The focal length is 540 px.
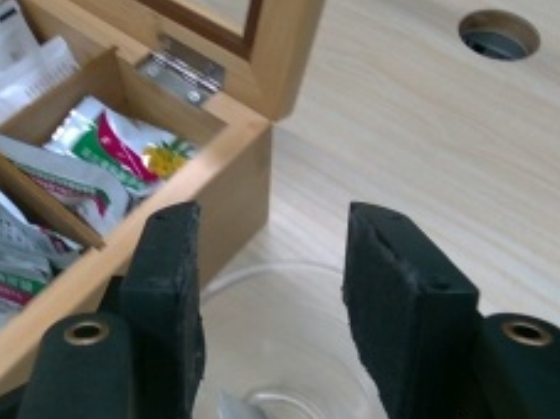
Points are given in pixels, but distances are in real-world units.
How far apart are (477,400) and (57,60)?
23.4 centimetres

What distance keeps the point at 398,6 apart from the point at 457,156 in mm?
130

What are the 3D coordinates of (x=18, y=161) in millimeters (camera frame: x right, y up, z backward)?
(-100, 18, -195)

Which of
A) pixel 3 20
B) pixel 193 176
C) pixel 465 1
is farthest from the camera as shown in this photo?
pixel 465 1

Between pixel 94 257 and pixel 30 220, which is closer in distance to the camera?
pixel 94 257

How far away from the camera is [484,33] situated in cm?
36.6

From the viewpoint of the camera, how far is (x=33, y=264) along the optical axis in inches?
6.60

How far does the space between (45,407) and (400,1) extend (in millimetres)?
371

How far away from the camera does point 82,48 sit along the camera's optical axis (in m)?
0.239

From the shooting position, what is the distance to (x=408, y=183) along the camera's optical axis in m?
0.289

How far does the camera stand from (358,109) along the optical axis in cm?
31.6

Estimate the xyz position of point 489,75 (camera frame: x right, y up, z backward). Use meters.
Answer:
(0.125, 0.081, -0.335)

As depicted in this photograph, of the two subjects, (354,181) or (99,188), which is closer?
(99,188)

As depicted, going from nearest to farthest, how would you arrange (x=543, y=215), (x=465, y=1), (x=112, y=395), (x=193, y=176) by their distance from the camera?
(x=112, y=395)
(x=193, y=176)
(x=543, y=215)
(x=465, y=1)

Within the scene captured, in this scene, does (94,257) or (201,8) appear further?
(201,8)

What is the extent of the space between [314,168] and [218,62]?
9.7cm

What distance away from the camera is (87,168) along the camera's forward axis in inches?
7.51

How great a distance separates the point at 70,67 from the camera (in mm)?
246

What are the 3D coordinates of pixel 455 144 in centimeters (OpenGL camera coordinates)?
(9.5, 3.6, -30.5)

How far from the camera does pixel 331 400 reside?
0.225m

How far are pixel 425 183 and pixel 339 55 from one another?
0.105 metres

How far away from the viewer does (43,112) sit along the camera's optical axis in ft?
0.696

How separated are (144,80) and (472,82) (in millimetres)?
203
